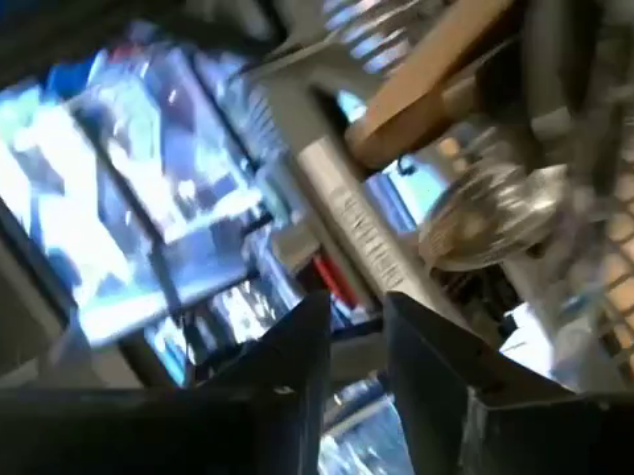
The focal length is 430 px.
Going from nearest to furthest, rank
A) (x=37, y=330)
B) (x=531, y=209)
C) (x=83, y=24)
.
1. (x=531, y=209)
2. (x=83, y=24)
3. (x=37, y=330)

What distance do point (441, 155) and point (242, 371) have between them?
12.3 centimetres

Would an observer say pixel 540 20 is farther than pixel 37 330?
No

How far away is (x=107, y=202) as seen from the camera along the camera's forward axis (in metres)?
2.937

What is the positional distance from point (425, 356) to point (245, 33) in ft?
1.042

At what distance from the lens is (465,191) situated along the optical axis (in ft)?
0.520

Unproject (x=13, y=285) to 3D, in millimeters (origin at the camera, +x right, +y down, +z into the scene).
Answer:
(-1976, 315, 2753)

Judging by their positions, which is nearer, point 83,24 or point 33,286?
point 83,24

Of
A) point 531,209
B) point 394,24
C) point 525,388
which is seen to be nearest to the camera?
point 525,388

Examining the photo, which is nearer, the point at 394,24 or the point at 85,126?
the point at 394,24

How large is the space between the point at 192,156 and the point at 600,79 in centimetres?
311.6

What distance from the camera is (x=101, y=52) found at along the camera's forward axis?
1.082 ft

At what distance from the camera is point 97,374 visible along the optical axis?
110.72 inches

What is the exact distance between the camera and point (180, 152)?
301.6cm

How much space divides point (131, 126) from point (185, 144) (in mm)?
374

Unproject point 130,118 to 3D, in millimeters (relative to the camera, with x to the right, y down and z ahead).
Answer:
(-1281, -818, 2919)

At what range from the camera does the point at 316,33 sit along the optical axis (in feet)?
0.663

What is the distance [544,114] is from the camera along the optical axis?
130 mm

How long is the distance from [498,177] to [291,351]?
0.362 ft

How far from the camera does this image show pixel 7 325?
2.758 meters

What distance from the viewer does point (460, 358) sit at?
71mm

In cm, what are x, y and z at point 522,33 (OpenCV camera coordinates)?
(6.8, -6.8, 14.1)

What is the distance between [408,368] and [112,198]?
10.500 ft
